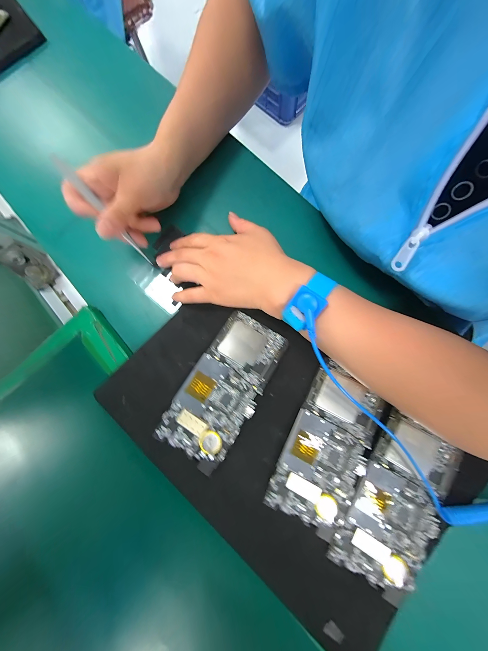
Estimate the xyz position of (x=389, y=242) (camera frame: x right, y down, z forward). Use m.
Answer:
(0.119, -0.068, 0.172)

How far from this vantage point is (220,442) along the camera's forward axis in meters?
0.209

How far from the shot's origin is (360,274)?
0.231 meters

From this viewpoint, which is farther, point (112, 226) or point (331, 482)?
point (112, 226)

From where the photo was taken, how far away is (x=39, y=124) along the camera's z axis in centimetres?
36.9

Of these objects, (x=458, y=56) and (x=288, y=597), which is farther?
(x=288, y=597)

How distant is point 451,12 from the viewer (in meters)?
0.117

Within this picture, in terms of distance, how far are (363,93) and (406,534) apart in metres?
0.367

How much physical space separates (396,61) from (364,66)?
0.020 m

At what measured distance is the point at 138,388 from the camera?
0.738 feet

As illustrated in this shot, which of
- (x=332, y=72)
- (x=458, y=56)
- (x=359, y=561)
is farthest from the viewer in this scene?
(x=359, y=561)

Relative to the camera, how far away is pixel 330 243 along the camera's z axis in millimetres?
247

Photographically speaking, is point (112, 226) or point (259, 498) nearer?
point (259, 498)

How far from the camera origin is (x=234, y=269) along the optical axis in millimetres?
211

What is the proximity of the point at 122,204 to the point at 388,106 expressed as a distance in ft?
0.795

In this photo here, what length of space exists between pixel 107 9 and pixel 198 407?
1134 mm

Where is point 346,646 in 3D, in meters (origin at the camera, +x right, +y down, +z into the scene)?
(0.083, 0.261, 0.172)

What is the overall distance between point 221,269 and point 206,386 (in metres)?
0.123

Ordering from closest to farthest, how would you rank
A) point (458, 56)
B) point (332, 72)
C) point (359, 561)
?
point (458, 56) → point (332, 72) → point (359, 561)

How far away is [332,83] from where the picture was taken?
0.535ft

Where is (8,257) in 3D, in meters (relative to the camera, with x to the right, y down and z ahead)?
(-0.286, -0.082, 0.256)

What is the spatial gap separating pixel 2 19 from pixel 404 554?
0.883 m

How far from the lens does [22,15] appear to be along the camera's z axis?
0.336 metres
